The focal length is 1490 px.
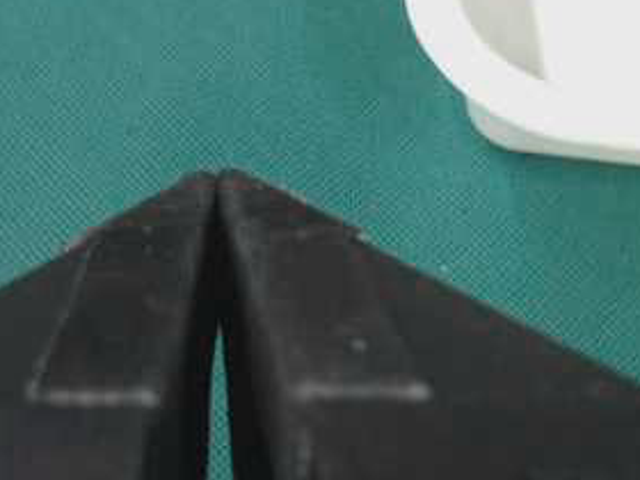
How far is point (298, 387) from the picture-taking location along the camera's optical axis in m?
0.095

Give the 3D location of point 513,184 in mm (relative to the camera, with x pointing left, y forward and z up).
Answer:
(-39, 306, 11)

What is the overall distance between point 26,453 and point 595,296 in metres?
0.216

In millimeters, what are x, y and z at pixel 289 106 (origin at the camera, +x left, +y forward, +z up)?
(6, 312, 28)

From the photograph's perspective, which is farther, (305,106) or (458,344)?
(305,106)

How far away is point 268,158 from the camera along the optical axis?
304mm

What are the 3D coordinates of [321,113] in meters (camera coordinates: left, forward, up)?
(0.000, 0.312, 0.027)

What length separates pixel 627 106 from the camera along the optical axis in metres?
0.284

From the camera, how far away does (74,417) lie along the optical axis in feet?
0.302

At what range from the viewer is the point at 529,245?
0.298 metres

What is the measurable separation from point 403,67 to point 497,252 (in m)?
0.049

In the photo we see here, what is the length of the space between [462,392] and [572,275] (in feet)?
0.661

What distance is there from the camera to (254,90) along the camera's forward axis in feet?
1.029

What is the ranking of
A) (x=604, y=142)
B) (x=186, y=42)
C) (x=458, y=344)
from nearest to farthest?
(x=458, y=344) → (x=604, y=142) → (x=186, y=42)

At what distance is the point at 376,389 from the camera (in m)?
0.097

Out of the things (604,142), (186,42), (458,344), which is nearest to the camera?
(458,344)

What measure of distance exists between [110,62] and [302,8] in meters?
0.045

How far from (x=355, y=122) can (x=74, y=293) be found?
199 mm

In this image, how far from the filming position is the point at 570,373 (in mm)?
101

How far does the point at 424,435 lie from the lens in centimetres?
9.1

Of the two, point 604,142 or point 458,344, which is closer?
point 458,344

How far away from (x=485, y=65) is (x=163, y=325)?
18.5cm
